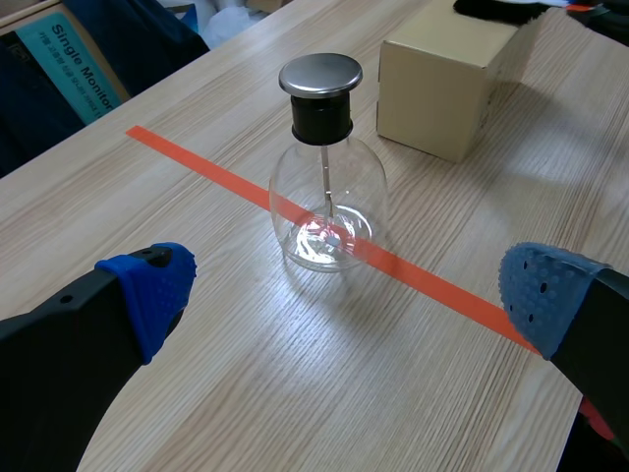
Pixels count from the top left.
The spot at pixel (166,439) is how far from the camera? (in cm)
25.7
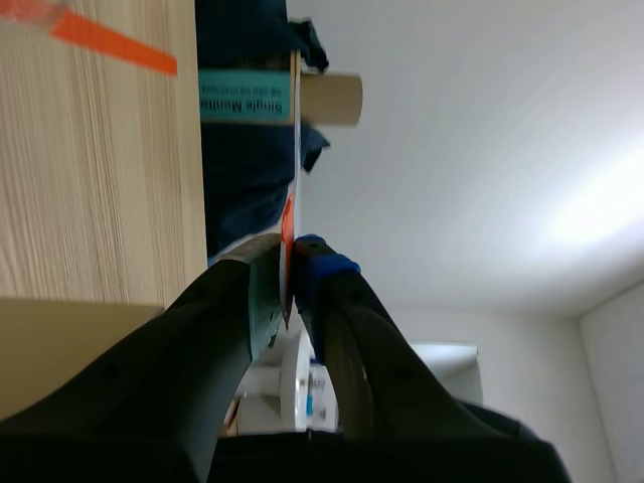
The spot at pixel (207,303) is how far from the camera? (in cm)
8.5
